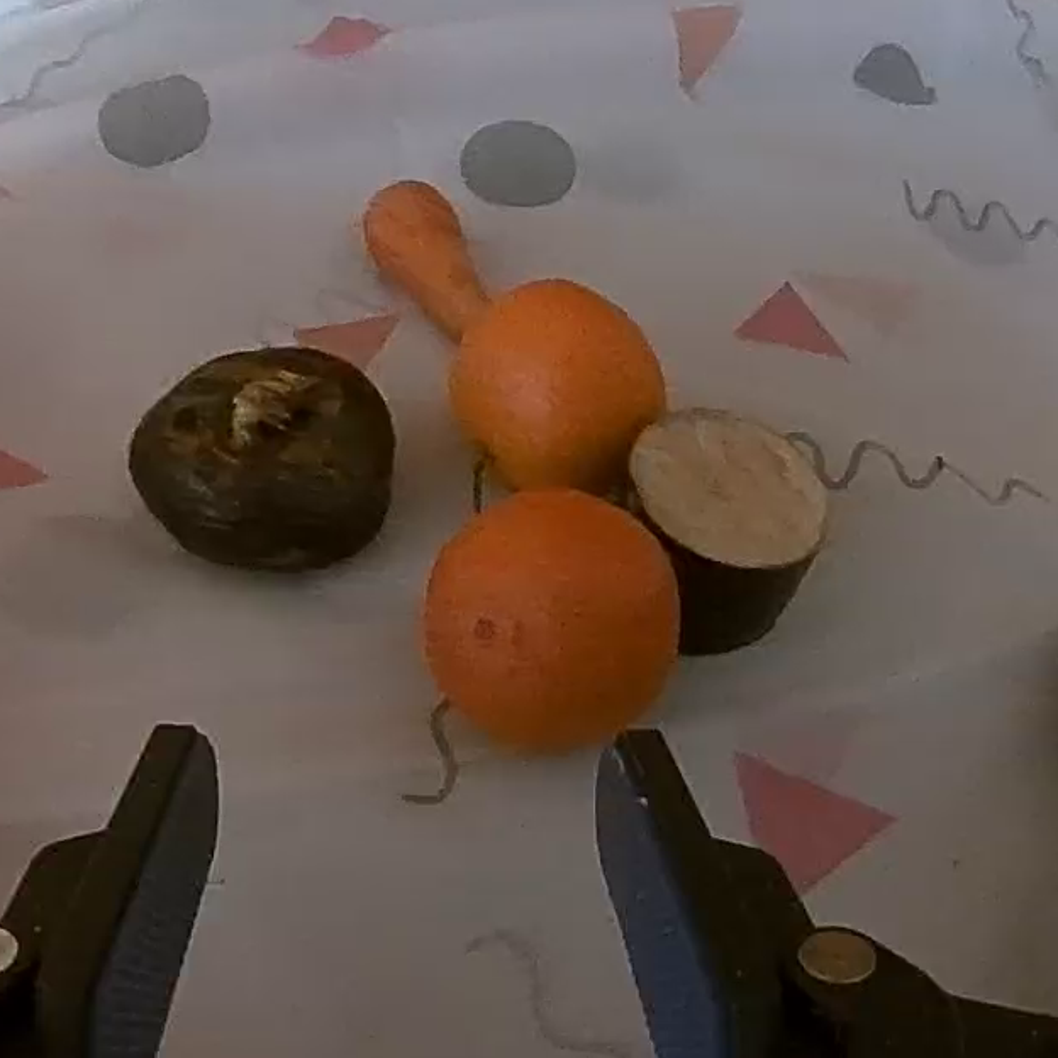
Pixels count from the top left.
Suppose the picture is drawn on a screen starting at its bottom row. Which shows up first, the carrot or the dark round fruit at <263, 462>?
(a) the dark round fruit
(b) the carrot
(a) the dark round fruit
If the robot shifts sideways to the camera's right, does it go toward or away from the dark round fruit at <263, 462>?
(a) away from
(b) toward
(a) away from
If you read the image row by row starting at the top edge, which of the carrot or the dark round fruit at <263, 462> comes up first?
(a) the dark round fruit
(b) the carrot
(b) the carrot
